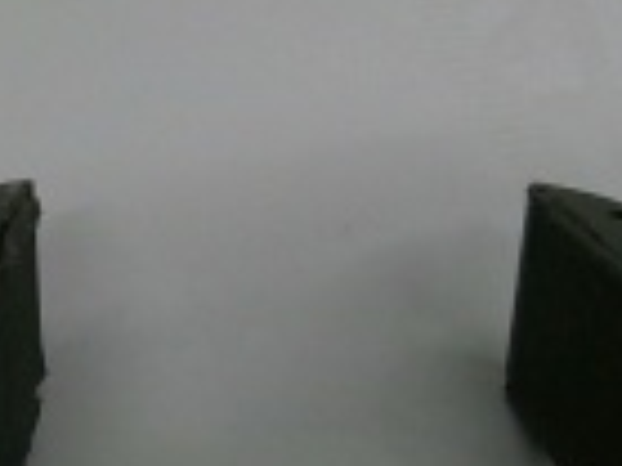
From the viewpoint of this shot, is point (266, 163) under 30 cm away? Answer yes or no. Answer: yes
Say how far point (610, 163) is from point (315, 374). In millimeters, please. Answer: about 56 mm
